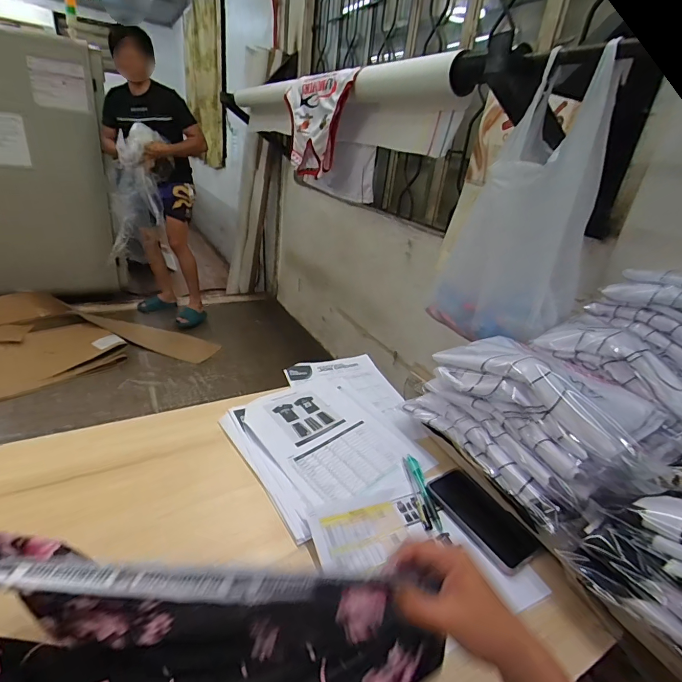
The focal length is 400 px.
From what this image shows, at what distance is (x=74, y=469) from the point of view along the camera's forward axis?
61.1cm

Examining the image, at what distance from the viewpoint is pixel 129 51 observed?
2040mm

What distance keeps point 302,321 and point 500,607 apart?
102.72 inches

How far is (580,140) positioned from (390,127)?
0.657 meters

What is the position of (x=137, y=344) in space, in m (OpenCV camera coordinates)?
(-1.113, 0.018, 2.199)

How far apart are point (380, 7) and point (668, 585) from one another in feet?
7.557

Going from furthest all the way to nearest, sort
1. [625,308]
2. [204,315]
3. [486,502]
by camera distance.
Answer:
[204,315], [625,308], [486,502]

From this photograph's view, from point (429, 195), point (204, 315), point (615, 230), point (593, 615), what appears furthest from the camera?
point (204, 315)

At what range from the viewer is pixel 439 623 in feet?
0.990

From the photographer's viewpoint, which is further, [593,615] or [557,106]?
[557,106]

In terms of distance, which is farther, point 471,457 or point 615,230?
point 615,230

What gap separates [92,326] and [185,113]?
4.289ft

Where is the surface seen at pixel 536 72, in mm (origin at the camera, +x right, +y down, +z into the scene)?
(354, -487, 729)

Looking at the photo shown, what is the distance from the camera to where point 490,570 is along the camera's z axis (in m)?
0.553

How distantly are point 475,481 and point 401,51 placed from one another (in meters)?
1.872

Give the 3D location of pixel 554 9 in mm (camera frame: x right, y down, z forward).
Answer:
(618, -959, 1163)

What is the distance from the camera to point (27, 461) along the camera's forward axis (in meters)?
0.596

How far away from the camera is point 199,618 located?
0.340 m

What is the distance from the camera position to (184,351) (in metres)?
2.233

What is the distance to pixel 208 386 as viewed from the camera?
2037 millimetres

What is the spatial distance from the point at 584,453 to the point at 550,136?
1.966ft

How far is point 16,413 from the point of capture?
5.560 ft

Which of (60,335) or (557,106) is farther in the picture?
(60,335)
